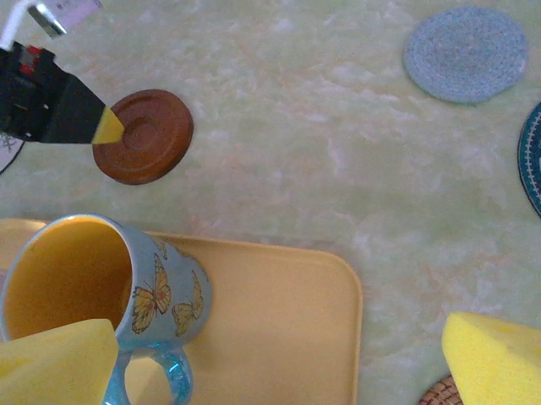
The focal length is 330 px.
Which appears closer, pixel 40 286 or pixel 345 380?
pixel 40 286

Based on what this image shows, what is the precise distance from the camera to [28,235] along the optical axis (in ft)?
1.093

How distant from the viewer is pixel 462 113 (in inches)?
11.43

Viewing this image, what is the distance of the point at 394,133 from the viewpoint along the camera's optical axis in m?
0.297

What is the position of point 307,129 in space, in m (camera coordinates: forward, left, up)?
(0.316, -0.033, 0.071)

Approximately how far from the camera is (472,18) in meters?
0.314

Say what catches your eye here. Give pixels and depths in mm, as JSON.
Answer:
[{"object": "yellow tray", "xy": [279, 325], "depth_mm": 258}, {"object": "blue butterfly-print cup", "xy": [161, 297], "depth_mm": 194}]

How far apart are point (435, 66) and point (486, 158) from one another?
3.94 inches

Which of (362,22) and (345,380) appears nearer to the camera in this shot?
(345,380)

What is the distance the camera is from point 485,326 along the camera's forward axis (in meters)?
0.079

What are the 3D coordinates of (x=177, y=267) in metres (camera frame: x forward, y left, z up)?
(0.222, 0.065, -0.043)

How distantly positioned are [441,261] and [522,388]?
0.674ft

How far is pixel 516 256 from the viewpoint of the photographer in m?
0.245

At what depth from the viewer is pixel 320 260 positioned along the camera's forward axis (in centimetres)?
26.6

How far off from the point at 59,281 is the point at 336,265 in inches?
7.80

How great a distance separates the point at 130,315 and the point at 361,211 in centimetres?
19.2

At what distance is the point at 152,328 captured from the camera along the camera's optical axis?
0.191 meters

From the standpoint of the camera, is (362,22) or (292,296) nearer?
(292,296)
